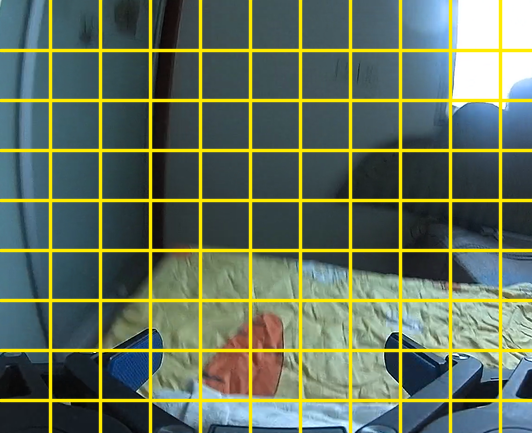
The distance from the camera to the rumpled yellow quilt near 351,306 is 58.4 cm.
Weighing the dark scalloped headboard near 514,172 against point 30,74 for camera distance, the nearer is point 30,74.
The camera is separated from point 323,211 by 146.4 cm.
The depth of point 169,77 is 135.9 cm.
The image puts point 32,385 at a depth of 6.5 cm.
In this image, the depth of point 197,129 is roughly 143.7 cm.
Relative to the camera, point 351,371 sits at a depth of 42.2 cm.
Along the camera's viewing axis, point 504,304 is 64.0 cm out.
